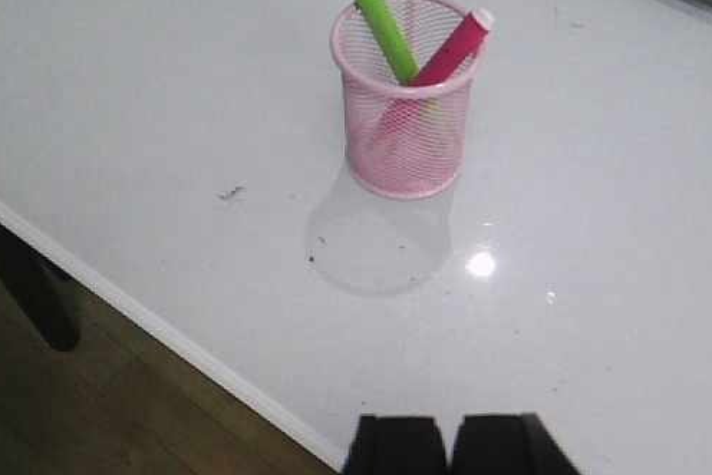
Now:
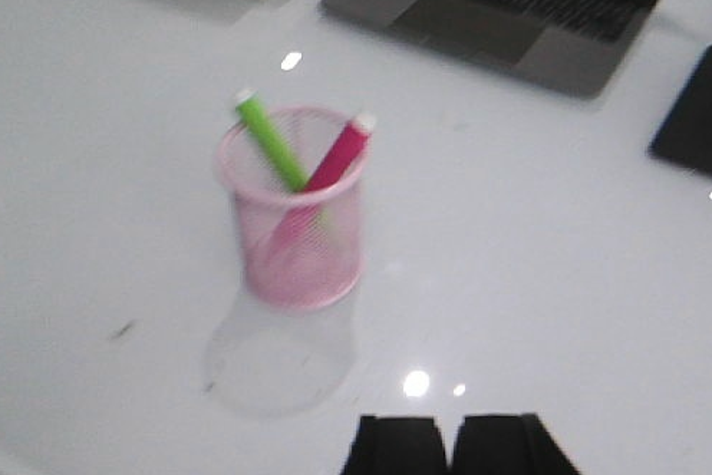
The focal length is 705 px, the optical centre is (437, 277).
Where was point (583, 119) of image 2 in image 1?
[709, 32]
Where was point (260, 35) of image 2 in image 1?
out of view
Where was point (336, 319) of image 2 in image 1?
[433, 211]
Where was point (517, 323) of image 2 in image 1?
[610, 239]
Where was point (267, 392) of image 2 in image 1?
[363, 272]
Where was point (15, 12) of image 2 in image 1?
out of view
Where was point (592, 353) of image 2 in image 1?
[682, 279]
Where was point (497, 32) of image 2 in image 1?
out of view
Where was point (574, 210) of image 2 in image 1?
[685, 129]
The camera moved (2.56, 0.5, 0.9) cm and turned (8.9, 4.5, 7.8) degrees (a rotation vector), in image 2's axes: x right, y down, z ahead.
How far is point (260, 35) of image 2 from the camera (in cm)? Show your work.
Match in image 1: out of view, so can't triangulate
Estimated depth ≈ 69.7 cm
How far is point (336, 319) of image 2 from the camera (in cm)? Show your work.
Match in image 1: (433, 211)
Lens distortion: small
Without the rotation = (433, 211) rotated by (-8.9, -4.5, -7.8) degrees = (376, 325)
Disparity in x = 376 - 336 = 40 px
Pixels from centre = 376 - 437 = -61 px
Depth = (focal length · move right - pixels from centre · move ahead) / disparity = (705 · 2.56 - (-61) · 0.9) / 40 = (1804.8 - (-54.9)) / 40 = 1859.7 / 40 = 46.5 cm
